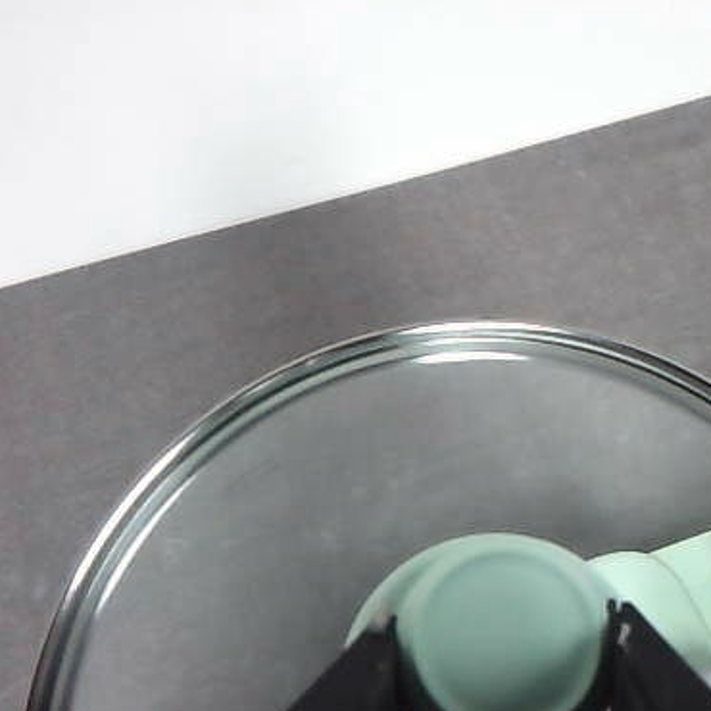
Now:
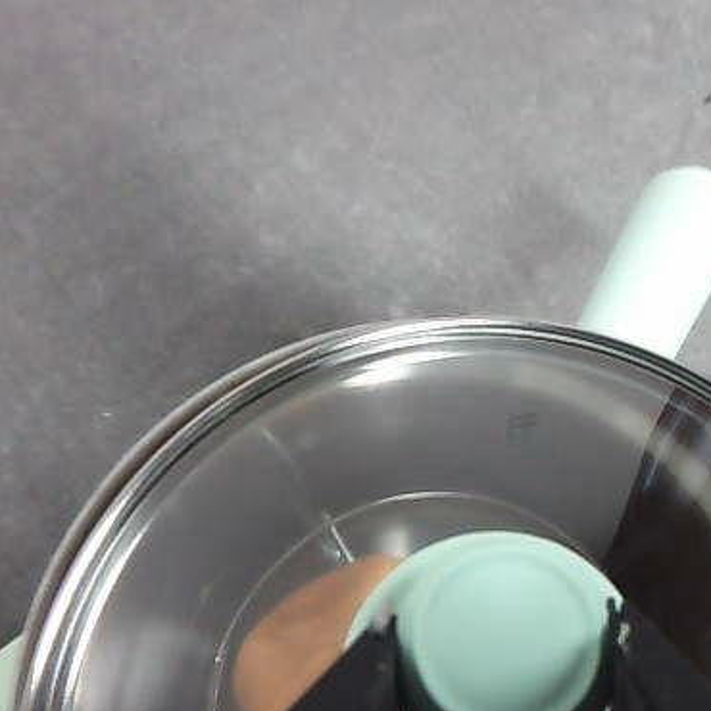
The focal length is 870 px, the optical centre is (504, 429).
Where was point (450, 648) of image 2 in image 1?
moved
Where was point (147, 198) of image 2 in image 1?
out of view
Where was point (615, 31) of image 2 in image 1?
out of view
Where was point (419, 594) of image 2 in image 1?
moved
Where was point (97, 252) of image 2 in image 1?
[691, 331]
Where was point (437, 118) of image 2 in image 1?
out of view
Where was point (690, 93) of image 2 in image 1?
out of view
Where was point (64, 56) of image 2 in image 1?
[683, 203]
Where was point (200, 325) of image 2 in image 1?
out of view
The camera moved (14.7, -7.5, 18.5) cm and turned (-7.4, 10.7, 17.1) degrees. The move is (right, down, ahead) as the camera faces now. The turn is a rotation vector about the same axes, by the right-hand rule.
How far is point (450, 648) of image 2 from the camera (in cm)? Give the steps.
In image 1: it moved, so can't triangulate
Estimated depth ≈ 10.9 cm
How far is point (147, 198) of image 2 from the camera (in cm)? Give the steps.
In image 1: out of view, so can't triangulate
Estimated depth ≈ 36.5 cm
